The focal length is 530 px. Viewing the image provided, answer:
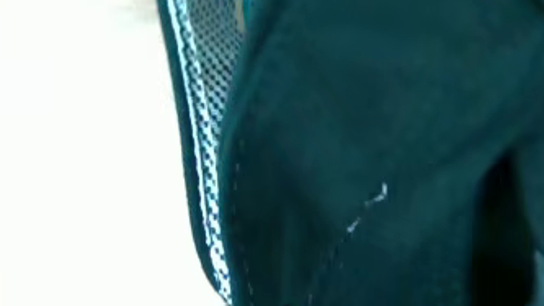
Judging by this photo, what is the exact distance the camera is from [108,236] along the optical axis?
27.5cm

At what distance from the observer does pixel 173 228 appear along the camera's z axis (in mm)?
269

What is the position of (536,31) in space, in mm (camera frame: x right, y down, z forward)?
(119, -55, 239)

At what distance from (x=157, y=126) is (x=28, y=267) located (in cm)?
10.4

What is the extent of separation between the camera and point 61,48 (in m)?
0.281

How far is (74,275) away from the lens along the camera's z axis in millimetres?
278

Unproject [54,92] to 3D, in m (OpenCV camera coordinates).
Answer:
(-0.116, -0.032, 0.281)

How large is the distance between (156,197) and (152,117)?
0.041m

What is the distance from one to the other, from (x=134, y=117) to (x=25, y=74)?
0.223 ft

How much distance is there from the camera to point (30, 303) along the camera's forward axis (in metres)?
0.282

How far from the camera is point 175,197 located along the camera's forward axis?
26.9cm

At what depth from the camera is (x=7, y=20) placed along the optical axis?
0.939 feet

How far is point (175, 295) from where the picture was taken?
0.881ft
